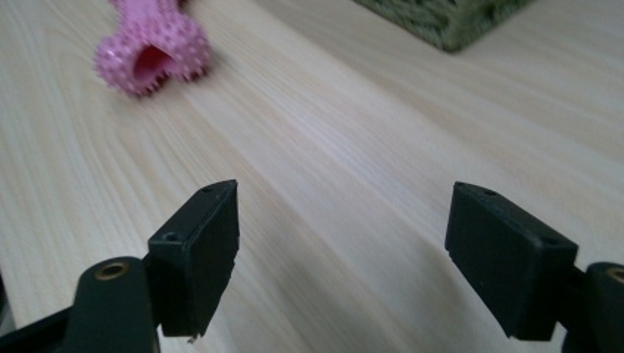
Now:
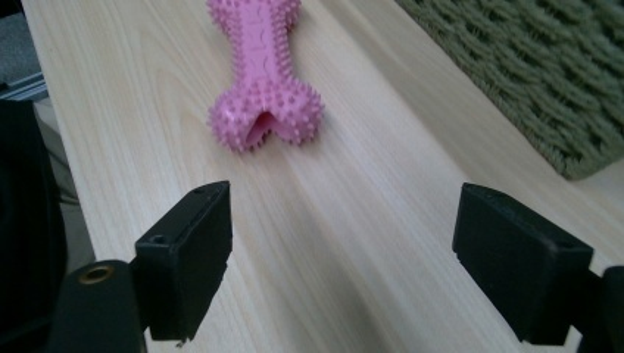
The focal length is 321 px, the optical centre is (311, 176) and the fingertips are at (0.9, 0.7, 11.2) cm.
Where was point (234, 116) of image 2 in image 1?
[114, 51]
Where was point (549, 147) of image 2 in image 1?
[425, 28]
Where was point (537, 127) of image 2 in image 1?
[409, 12]
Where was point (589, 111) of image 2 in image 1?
out of view
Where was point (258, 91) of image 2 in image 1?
[138, 28]
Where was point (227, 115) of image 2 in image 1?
[108, 52]
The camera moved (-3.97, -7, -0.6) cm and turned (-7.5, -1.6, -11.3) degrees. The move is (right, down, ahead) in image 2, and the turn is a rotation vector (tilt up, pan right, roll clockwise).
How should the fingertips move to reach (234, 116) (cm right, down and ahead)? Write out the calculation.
In image 1: (114, 51)
Lens distortion: small
Without the rotation = (114, 51) rotated by (7.5, 1.6, 11.3) degrees = (147, -36)
Parallax in y = -36 - 116 = -152 px
Pixels from centre = -36 - 176 = -212 px
Depth = (focal length × move down - pixels from centre × move ahead) / parallax = (321 × (-7) - (-212) × (-0.6)) / (-152) = (-2247 - 127.2) / (-152) = -2374.2 / (-152) = 15.6 cm
Right of the camera = (x - centre x) × depth / focal length = (234 - 311) × 15.6 / 321 = -3.7 cm
Down from the camera = (y - centre y) × depth / focal length = (116 - 176) × 15.6 / 321 = -2.9 cm
Offset = (right, down, depth) - fingertips = (-3.7, -2.9, 15.6) - (0.9, 0.7, 11.2) = (-4.6, -3.6, 4.4) cm
Would closing now pinch that exact spot? no
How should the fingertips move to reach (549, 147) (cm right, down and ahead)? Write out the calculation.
In image 1: (425, 28)
Lens distortion: small
Without the rotation = (425, 28) rotated by (7.5, 1.6, 11.3) degrees = (477, 1)
Parallax in y = 1 - 147 = -146 px
Pixels from centre = 1 - 176 = -175 px
Depth = (focal length × move down - pixels from centre × move ahead) / parallax = (321 × (-7) - (-175) × (-0.6)) / (-146) = (-2247 - 105) / (-146) = -2352 / (-146) = 16.1 cm
Right of the camera ≈ 12.1 cm
Down from the camera ≈ -1.5 cm
Offset = (right, down, depth) - fingertips = (12.1, -1.5, 16.1) - (0.9, 0.7, 11.2) = (11.2, -2.2, 4.9) cm
Would closing now pinch that exact spot? no
